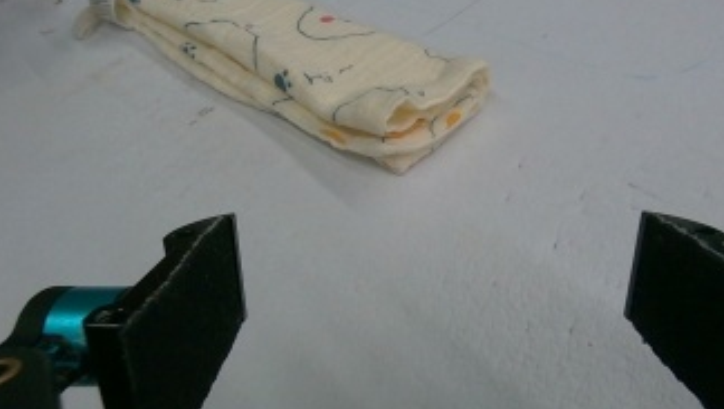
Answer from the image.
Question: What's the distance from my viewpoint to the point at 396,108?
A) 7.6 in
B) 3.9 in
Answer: A) 7.6 in

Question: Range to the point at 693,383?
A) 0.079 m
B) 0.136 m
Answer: A) 0.079 m

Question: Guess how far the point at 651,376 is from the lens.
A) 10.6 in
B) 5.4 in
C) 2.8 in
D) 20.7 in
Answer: B) 5.4 in

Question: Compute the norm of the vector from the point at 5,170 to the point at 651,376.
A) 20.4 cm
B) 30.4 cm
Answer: B) 30.4 cm

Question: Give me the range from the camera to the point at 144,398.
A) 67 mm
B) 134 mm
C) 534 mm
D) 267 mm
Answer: A) 67 mm

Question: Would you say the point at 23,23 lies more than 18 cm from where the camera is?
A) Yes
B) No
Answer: A) Yes

